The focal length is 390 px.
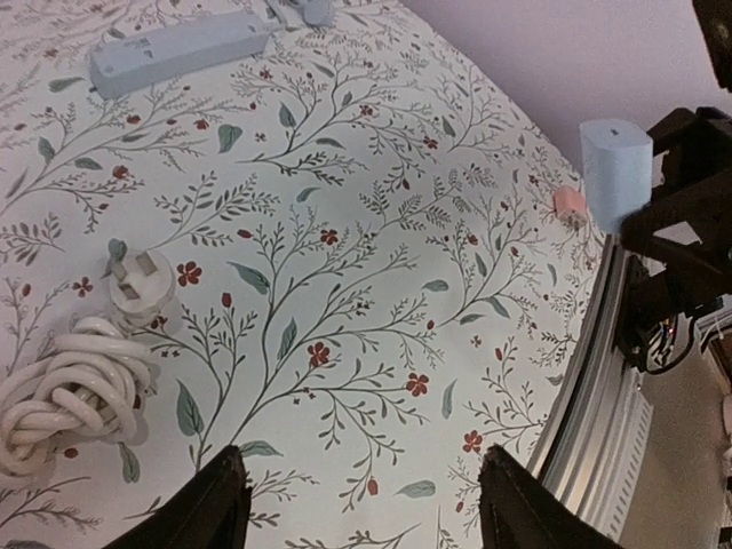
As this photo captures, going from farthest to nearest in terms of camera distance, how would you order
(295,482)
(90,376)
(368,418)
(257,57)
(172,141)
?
(257,57)
(172,141)
(368,418)
(295,482)
(90,376)

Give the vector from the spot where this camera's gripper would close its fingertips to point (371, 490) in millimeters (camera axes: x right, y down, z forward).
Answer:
(5, 84, 122)

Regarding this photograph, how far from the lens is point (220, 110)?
0.957 ft

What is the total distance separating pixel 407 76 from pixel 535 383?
0.37 metres

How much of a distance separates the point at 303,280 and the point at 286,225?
0.141ft

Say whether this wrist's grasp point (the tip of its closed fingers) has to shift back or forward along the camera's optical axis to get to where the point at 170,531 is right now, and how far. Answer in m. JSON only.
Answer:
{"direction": "back", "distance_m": 0.038}

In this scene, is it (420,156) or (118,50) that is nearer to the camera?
(118,50)

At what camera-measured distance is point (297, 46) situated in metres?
0.38

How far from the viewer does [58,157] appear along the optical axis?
213 mm

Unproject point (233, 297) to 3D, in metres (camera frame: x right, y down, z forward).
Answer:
(-0.080, 0.018, 0.233)

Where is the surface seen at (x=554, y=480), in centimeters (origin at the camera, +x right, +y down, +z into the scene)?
(16.4, 18.2, 27.4)

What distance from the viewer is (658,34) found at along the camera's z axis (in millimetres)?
386

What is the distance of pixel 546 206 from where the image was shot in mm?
444

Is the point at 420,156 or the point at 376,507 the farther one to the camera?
the point at 420,156

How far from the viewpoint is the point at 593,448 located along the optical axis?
30.7cm

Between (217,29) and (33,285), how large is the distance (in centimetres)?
26.6

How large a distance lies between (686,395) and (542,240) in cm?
38.5

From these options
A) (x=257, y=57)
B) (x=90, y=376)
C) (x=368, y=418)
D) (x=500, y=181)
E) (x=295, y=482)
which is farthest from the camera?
(x=500, y=181)

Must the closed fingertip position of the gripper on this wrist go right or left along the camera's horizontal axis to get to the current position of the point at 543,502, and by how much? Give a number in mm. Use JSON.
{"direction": "right", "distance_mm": 36}

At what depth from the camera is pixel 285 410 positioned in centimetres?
21.6

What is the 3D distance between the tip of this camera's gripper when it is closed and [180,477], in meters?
0.14

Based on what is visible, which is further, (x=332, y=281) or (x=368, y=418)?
(x=332, y=281)

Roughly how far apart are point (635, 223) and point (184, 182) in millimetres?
270

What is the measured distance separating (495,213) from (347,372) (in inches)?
9.41

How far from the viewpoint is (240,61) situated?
0.33 m

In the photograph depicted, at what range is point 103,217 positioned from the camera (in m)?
0.21

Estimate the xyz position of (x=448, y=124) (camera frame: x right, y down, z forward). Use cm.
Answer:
(10.0, -16.8, 42.5)
